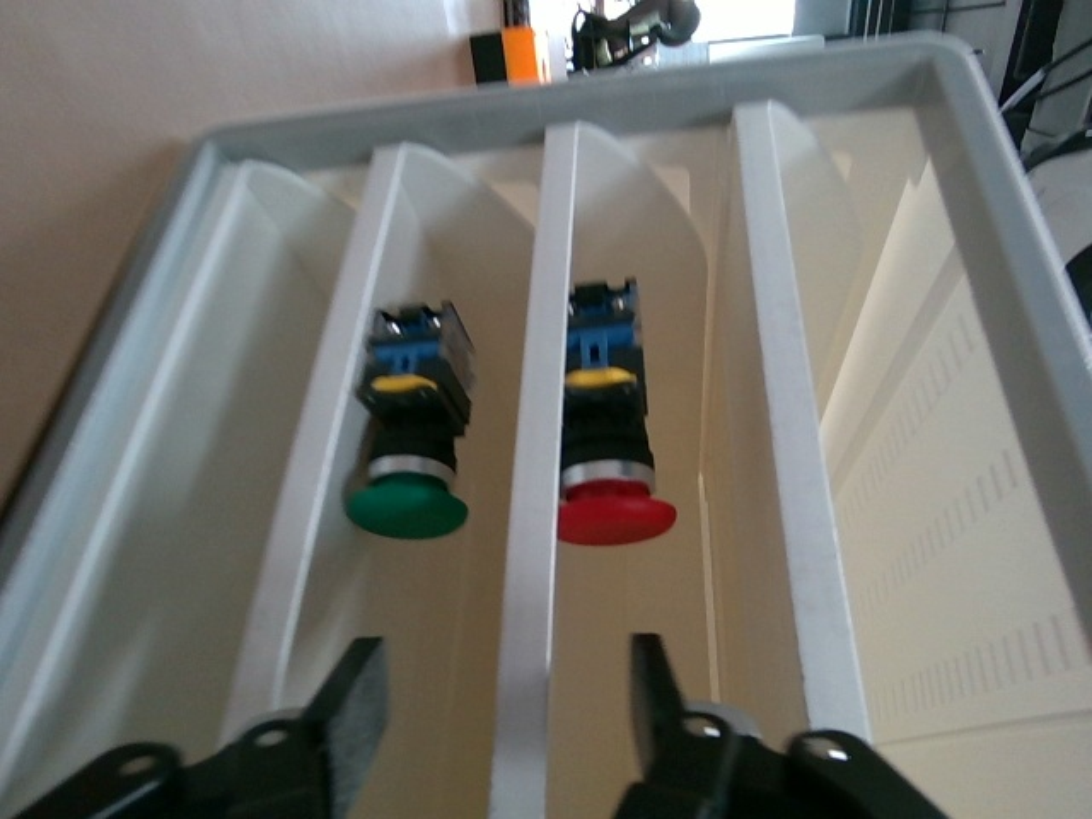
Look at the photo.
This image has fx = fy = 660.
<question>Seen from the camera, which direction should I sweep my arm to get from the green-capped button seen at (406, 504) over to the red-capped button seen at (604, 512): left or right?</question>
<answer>right</answer>
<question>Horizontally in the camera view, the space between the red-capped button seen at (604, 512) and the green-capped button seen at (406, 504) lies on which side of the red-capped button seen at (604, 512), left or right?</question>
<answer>left</answer>
